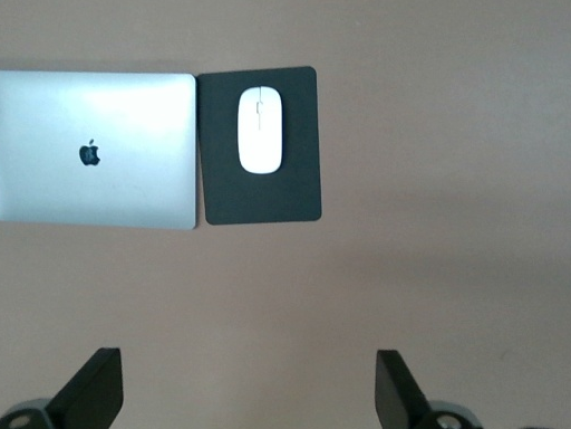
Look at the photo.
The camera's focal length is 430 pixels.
<question>Is the surface at (220, 7) less than 20 centimeters from the camera?
a: Yes b: No</question>
<answer>b</answer>
<question>How far off is the surface at (88, 13) from whoever took this picture?
a: 57 centimeters b: 31 centimeters</question>
<answer>a</answer>
<question>How far is the surface at (386, 273) from me, looking through this camera?
a: 62 centimeters b: 33 centimeters</question>
<answer>a</answer>
